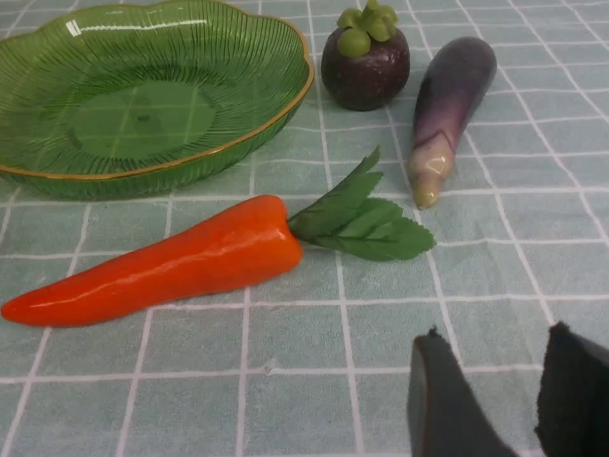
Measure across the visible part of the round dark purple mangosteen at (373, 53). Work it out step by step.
Physical span ≈ 6.3 cm
Edge pixels: (321, 74), (407, 41)
Apparent span = √((407 - 321)² + (74 - 41)²) = 92 px
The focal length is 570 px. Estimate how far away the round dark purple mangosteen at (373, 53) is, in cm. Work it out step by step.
Depth = focal length × physical span / apparent span = 570 × 6.3 / 92 = 39.0 cm
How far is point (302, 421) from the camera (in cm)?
23.9
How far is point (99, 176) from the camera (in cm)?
31.2
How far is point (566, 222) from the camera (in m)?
0.32
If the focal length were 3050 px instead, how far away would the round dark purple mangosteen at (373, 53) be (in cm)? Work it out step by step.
Depth = focal length × physical span / apparent span = 3050 × 6.3 / 92 = 208.9 cm
